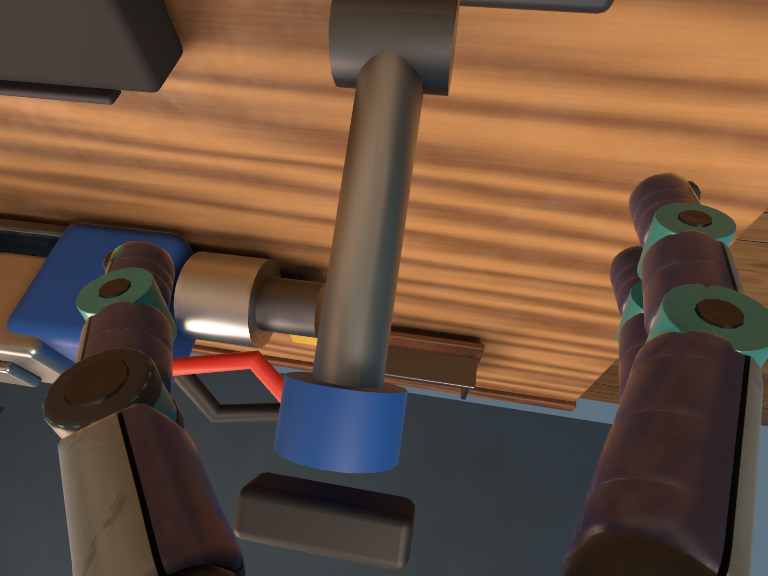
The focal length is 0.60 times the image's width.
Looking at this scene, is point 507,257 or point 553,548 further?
point 553,548

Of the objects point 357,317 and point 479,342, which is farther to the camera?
point 479,342

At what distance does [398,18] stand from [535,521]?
3177mm

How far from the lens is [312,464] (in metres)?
0.146

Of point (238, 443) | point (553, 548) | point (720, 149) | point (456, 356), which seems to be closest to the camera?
point (720, 149)

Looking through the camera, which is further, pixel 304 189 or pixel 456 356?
pixel 456 356

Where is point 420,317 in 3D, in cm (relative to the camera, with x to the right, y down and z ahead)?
(5.8, 4.7, 74.5)

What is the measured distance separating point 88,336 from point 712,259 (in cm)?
11.2

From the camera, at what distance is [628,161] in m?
0.423

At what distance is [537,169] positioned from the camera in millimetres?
449

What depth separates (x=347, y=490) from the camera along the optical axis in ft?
0.550

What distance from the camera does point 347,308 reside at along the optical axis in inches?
6.25

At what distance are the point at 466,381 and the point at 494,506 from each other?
2522mm

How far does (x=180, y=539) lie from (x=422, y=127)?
1.368 feet

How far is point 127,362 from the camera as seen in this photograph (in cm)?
8.1

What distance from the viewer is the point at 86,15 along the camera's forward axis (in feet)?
1.063

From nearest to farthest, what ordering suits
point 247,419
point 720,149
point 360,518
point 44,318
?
point 360,518, point 720,149, point 44,318, point 247,419

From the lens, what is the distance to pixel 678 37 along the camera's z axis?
1.074 ft

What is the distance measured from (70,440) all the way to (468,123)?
1.327 feet

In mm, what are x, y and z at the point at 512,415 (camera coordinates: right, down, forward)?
(859, 853, 3153)

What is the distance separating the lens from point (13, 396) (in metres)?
3.346

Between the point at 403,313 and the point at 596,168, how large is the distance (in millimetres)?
380

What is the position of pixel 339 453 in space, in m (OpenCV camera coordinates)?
(-0.014, 0.051, 0.145)
